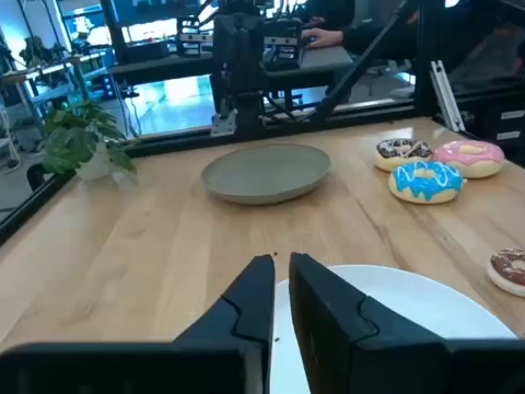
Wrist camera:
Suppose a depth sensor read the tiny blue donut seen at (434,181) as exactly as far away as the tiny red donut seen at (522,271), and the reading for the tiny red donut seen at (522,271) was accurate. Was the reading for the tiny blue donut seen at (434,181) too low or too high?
Too low
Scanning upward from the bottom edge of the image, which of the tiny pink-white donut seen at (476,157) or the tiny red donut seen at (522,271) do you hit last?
The tiny pink-white donut
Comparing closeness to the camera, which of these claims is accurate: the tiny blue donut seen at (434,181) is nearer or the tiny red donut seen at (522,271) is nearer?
The tiny red donut is nearer
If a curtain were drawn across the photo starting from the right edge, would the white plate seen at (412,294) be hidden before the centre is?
Yes
